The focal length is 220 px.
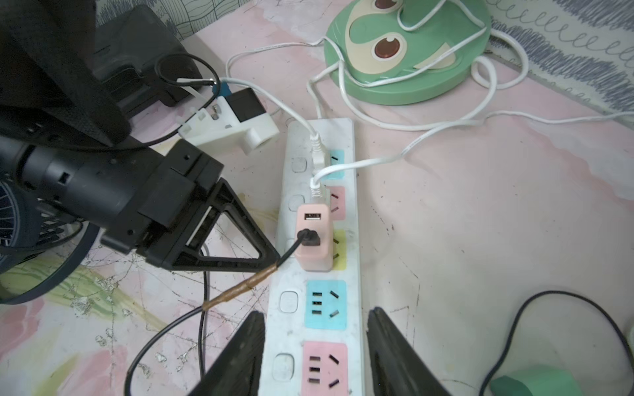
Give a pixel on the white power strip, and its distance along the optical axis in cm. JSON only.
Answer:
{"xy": [287, 320], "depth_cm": 18.1}

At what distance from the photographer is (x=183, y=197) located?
13.2 centimetres

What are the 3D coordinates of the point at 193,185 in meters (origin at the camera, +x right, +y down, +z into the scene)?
(-0.074, -0.006, 0.136)

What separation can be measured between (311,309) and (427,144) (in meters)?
0.216

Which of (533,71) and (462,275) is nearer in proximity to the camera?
(462,275)

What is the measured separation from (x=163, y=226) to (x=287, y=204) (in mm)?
121

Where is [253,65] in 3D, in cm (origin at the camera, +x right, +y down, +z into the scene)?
(-10.0, -20.2, 37.0)

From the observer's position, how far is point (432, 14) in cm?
26.1

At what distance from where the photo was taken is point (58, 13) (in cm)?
9.3

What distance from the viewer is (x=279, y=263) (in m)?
0.163

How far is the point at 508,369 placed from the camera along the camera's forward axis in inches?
6.87

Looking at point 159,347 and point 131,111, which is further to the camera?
point 131,111

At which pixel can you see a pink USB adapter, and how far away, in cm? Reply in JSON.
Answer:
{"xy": [316, 258], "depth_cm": 15.9}

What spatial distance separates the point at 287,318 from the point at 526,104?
0.356 meters

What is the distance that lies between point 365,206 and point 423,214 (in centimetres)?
6.0

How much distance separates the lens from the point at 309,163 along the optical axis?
0.248 metres

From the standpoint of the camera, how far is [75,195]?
13.0 centimetres

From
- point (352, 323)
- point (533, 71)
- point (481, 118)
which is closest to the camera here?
point (352, 323)

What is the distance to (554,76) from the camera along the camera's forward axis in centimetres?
28.2
